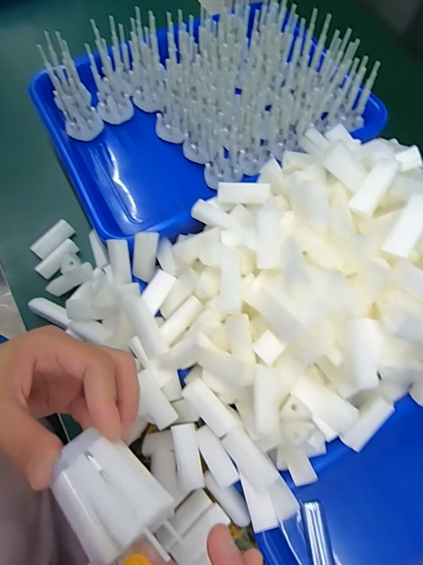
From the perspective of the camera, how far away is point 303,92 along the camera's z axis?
401 millimetres

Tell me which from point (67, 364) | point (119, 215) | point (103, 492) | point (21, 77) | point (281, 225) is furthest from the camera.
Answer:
point (21, 77)

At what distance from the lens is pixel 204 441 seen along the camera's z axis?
280mm

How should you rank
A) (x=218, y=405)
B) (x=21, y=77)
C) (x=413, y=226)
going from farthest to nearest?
(x=21, y=77)
(x=218, y=405)
(x=413, y=226)

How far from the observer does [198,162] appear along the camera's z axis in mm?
384

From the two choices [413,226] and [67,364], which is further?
[413,226]

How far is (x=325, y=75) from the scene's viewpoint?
395mm

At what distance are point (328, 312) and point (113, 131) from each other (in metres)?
0.32

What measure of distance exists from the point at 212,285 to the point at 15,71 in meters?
0.61

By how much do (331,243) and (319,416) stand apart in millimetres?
128

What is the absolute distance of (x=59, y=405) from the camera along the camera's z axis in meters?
0.24

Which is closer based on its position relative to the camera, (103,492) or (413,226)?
(103,492)

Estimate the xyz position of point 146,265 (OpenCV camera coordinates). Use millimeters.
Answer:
(-62, -16, 335)

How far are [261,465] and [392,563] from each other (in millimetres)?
142

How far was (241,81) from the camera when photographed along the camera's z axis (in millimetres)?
427

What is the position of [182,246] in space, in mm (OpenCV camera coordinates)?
(-23, -29, 290)

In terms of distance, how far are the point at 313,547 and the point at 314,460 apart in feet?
0.23

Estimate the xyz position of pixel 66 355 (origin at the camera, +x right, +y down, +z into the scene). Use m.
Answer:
(-0.082, 0.041, 0.201)

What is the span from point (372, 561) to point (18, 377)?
1.010 ft

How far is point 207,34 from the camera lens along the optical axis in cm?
39.5

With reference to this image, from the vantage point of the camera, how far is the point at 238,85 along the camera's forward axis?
0.43 metres

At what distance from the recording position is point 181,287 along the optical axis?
0.30m

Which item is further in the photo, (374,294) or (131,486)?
(374,294)
